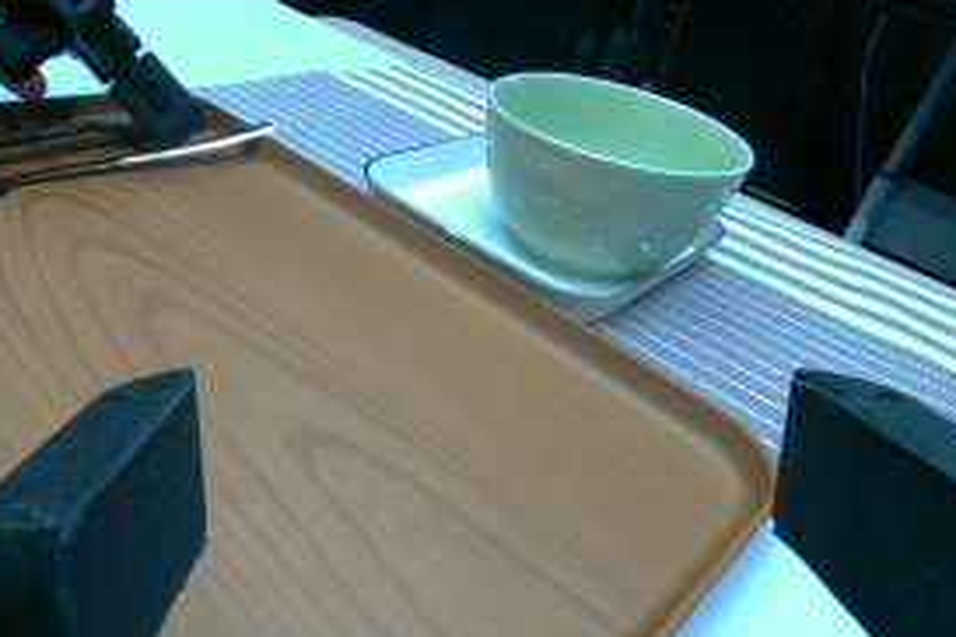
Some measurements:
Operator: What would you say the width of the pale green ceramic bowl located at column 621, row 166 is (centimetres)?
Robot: 10.0
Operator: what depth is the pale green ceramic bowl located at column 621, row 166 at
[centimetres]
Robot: 29.6
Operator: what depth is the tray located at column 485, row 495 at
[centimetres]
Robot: 22.7
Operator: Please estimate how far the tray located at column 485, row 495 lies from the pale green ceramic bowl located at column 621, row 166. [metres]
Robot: 0.148
